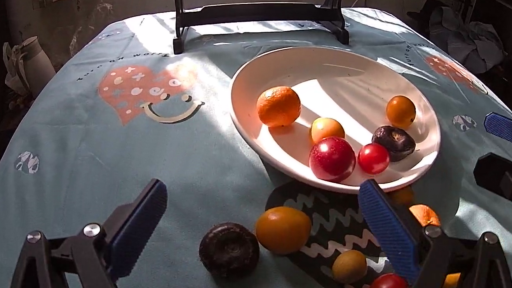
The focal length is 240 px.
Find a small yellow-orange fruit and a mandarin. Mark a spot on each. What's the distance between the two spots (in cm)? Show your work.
Small yellow-orange fruit: pixel (327, 130), depth ≈ 21.5 cm
Mandarin: pixel (278, 106), depth ≈ 23.1 cm
Gap in the image plane ≈ 5.0 cm
Depth gap = 23.1 - 21.5 = 1.6 cm
Distance = sqrt(gap in the image plane^2 + depth gap^2) = sqrt(5.0^2 + 1.6^2) = 5.2 cm
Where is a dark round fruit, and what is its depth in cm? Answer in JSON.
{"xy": [229, 249], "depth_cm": 14.6}
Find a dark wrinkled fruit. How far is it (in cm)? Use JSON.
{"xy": [394, 142], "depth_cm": 21.2}
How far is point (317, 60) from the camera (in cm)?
35.9
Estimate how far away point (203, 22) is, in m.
0.461
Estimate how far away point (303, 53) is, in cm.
35.7
